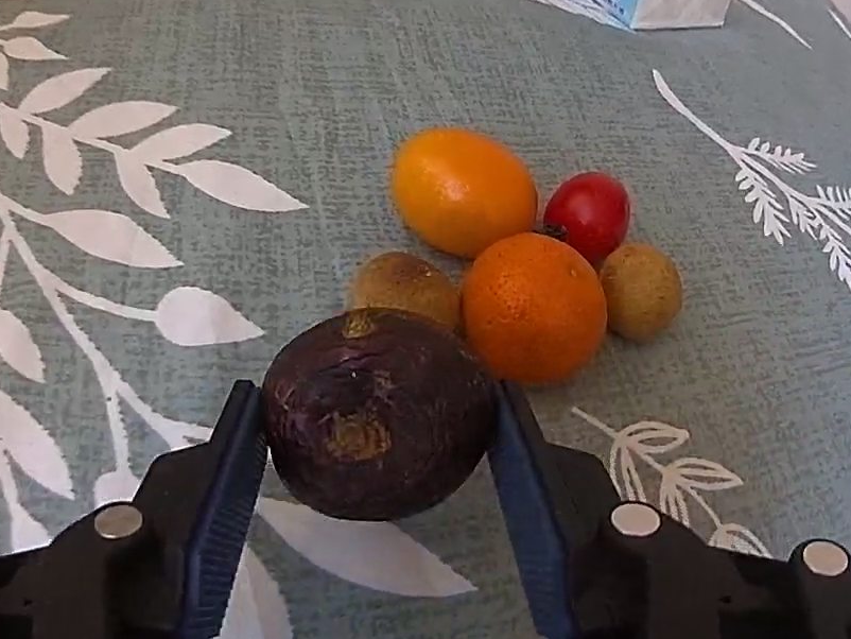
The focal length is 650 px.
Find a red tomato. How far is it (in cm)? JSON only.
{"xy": [587, 213], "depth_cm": 19.3}
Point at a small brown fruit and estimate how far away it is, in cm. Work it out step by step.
Pixel: (405, 286)
Opposite edges: (353, 274), (459, 300)
Apparent size = sqrt((459 - 353)^2 + (300 - 274)^2) = 109 px
Real size: about 2.8 cm
Distance = focal length * real size / apparent size = 650 * 2.8 / 109 = 16.7 cm
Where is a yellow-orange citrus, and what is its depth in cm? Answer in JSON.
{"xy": [463, 191], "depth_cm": 18.3}
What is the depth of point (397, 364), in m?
0.109
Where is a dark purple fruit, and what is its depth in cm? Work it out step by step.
Pixel: (377, 415)
Opposite edges: (262, 414), (495, 414)
Apparent size = 495 - 262 = 233 px
Real size: about 4.1 cm
Distance = focal length * real size / apparent size = 650 * 4.1 / 233 = 11.4 cm
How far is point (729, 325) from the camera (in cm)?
19.7
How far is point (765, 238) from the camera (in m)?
0.230
